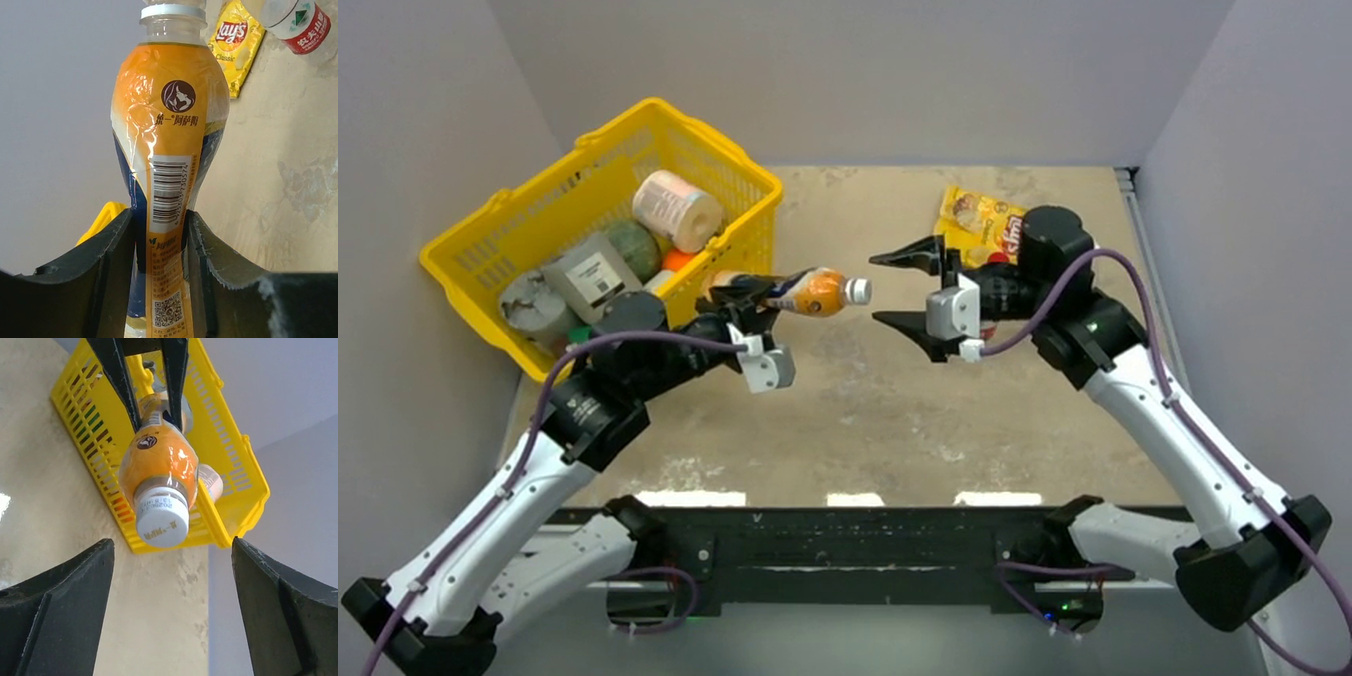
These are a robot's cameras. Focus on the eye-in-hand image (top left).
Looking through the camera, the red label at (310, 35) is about 38 cm away.
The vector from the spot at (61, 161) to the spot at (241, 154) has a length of 40 cm.
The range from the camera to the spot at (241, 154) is 53 cm.
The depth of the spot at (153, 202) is 12 cm.
